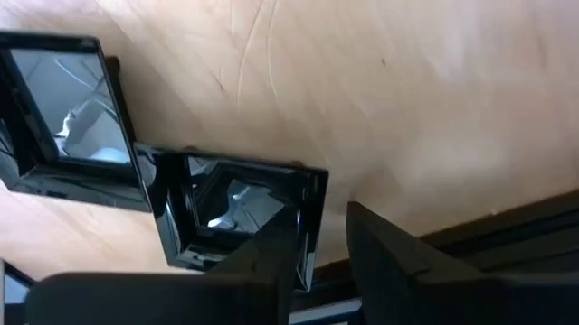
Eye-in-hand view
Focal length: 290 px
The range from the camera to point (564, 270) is 3in.
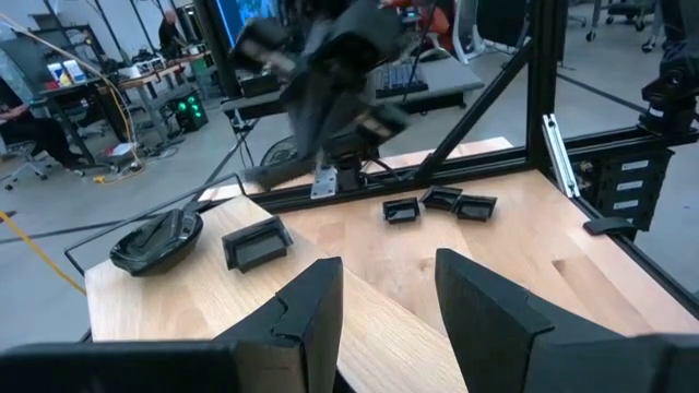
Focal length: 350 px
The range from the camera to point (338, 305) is 4in.
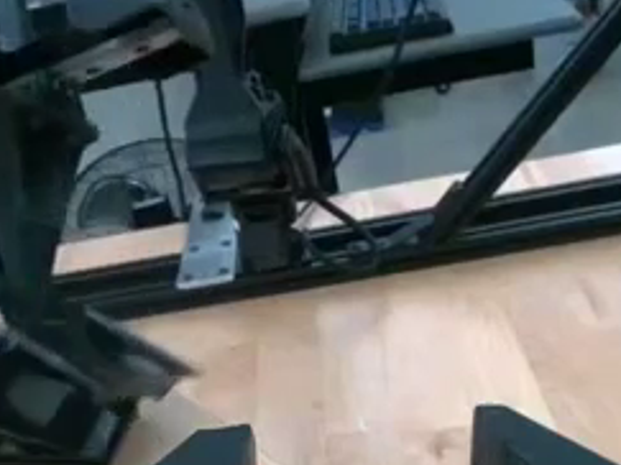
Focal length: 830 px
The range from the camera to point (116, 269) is 30in.
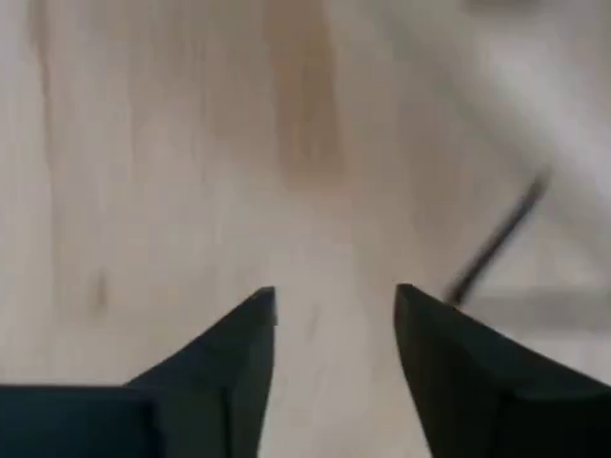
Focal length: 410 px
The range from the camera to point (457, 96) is 13in.
